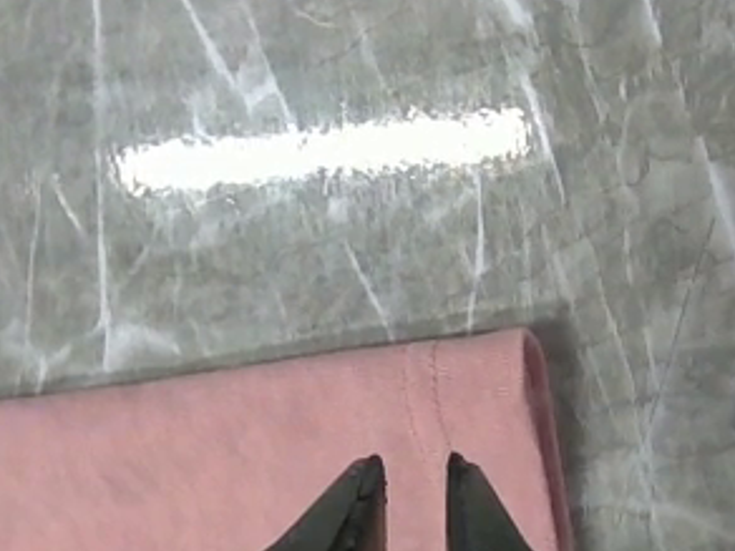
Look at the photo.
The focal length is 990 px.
Given the point at (x=23, y=396) and the point at (x=731, y=242), the farther one from the lens is the point at (x=23, y=396).
The distance from the camera to the point at (x=232, y=436) minus the distance to the point at (x=713, y=486) comes out to 4.9 centimeters.
The point at (x=154, y=416) appears at a camera distance of 24.2 centimeters.
From the lens, the point at (x=132, y=512) is about 25.0 centimeters away.
The depth at the point at (x=406, y=366) is 20.6 centimeters.
